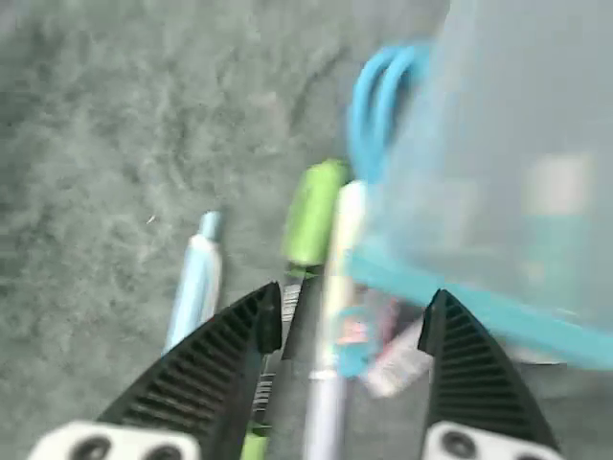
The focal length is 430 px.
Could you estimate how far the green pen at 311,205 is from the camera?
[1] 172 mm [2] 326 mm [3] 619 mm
1
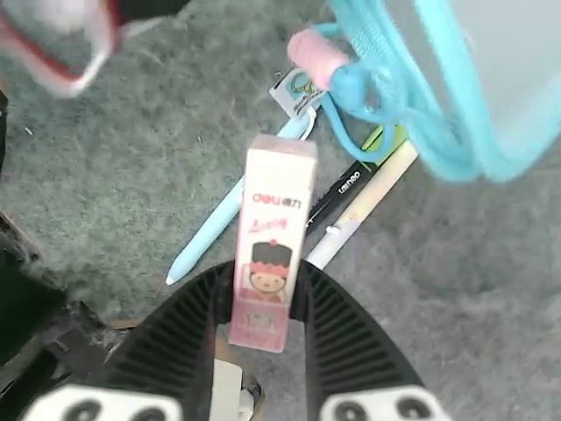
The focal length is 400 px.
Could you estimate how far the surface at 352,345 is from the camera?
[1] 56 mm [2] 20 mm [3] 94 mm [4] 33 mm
3
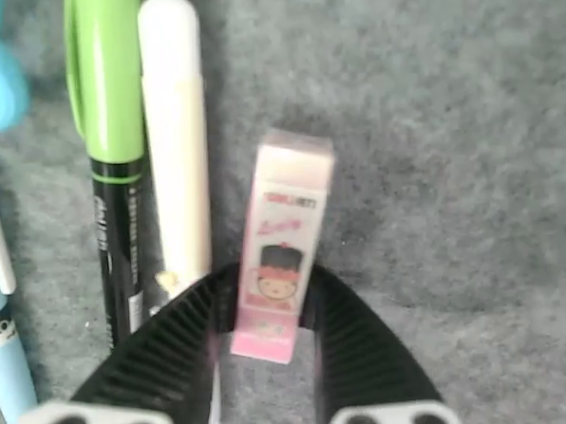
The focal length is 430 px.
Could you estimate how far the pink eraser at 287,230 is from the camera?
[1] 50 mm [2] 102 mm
2
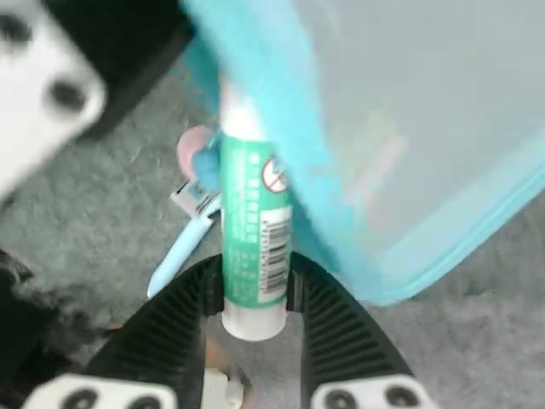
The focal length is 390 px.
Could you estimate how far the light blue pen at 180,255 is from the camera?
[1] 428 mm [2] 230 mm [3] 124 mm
2
